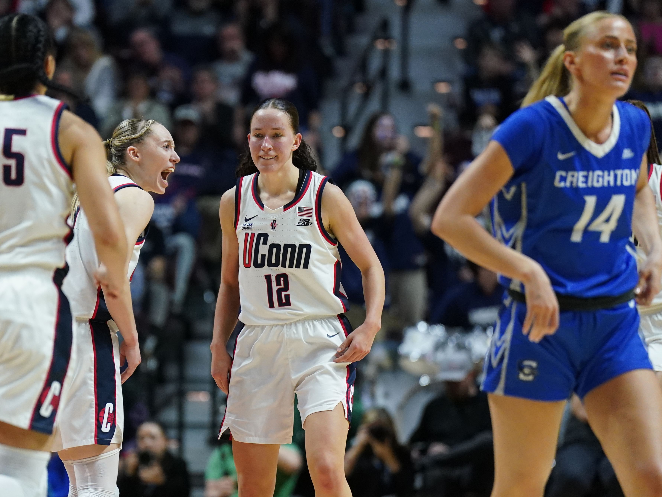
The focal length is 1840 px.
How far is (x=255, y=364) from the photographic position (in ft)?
29.7

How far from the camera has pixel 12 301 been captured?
6.50m

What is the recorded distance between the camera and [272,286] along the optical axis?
9.06 meters

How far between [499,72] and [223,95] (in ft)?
12.2

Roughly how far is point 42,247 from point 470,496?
850cm

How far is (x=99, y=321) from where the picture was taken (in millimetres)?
8742

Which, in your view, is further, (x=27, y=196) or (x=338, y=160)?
(x=338, y=160)

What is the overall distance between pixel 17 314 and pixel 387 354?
10755 millimetres

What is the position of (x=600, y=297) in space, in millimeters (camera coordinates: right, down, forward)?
(1061, 192, 7254)

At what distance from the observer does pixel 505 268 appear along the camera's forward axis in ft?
22.9

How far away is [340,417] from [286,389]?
0.39 meters

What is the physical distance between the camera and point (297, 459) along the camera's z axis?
587 inches

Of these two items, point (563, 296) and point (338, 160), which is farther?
point (338, 160)

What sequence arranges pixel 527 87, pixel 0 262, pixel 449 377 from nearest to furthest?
pixel 0 262 < pixel 449 377 < pixel 527 87

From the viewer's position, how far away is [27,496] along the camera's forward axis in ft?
21.5

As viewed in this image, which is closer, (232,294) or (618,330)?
(618,330)

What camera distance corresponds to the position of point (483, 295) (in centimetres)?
1745

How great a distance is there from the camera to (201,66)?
24.4 m

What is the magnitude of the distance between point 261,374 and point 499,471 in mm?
1910

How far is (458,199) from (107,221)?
139 centimetres

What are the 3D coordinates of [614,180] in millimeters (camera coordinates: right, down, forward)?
(1122, -267, 7297)

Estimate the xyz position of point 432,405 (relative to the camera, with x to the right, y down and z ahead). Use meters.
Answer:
(0.87, 1.35, 15.92)

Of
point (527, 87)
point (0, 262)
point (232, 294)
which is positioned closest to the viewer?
point (0, 262)
